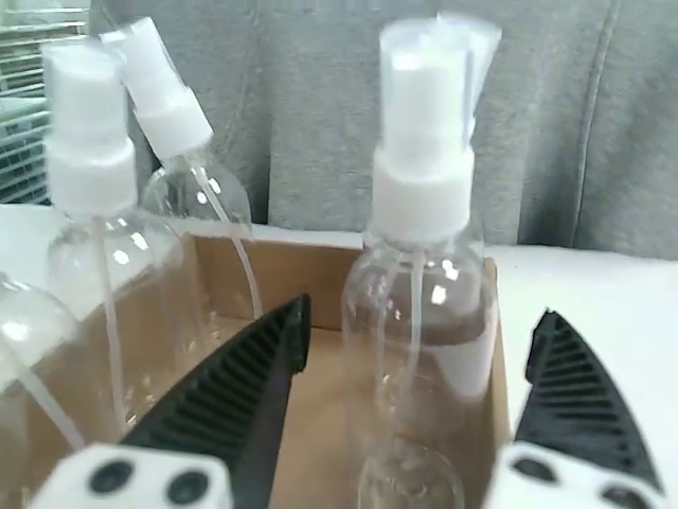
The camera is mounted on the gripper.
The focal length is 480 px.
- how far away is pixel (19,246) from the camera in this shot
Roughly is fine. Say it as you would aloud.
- three hundred seventy-nine millimetres
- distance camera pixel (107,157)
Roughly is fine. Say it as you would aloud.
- one hundred twenty-nine millimetres
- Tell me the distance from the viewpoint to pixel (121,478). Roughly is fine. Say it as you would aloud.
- seventy-one millimetres
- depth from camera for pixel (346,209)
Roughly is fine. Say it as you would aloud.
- three hundred thirty-nine millimetres
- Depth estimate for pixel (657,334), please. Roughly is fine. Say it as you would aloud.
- two hundred sixty-two millimetres
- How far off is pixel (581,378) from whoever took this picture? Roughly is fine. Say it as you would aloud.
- ninety-eight millimetres
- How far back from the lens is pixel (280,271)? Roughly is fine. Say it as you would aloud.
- two hundred thirty-nine millimetres
